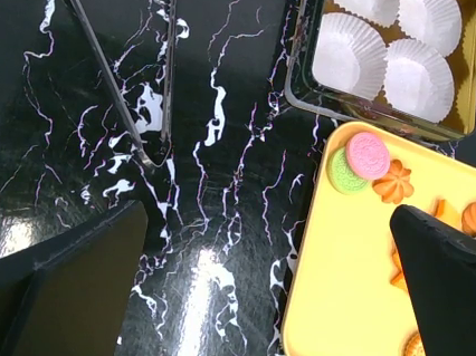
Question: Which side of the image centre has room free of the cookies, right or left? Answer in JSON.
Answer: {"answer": "left"}

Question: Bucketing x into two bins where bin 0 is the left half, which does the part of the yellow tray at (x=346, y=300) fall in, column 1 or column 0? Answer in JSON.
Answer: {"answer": "column 1"}

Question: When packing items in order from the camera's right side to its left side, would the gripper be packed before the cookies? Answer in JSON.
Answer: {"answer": "no"}

